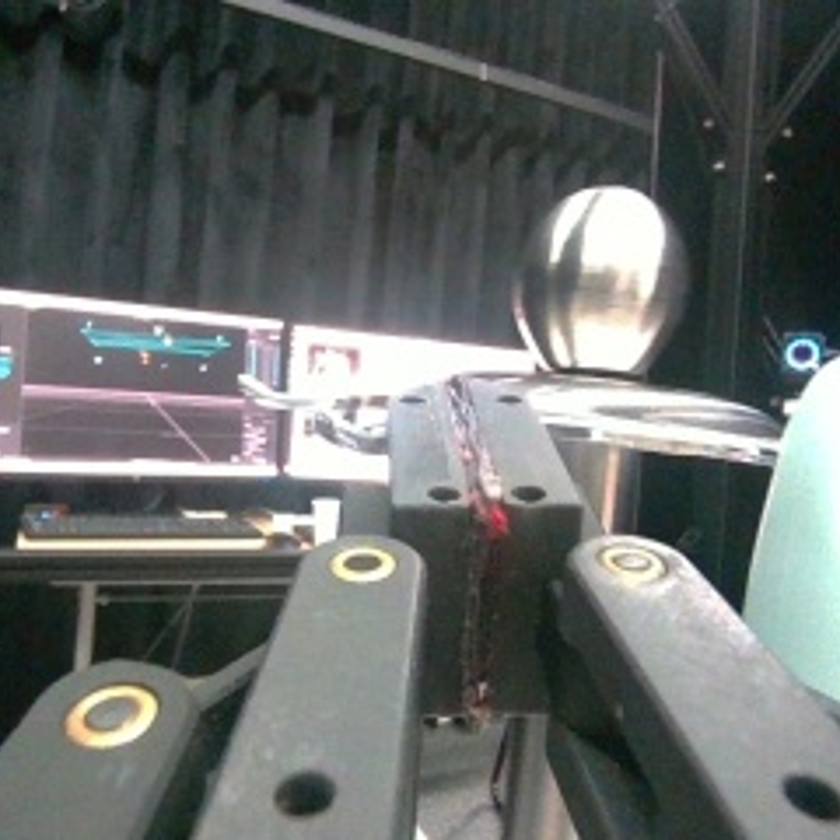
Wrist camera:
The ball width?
approx. 0.029 m
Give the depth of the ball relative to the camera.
approx. 0.137 m
